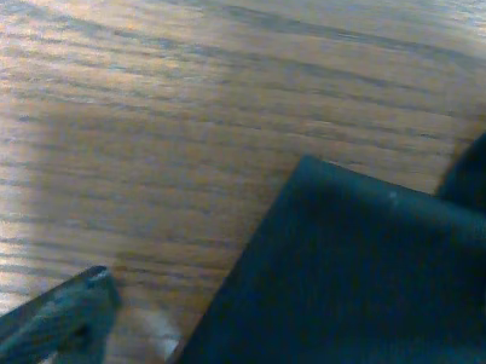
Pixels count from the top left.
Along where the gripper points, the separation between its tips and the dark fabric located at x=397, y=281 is 0.4 in.
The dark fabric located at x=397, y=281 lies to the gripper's right.
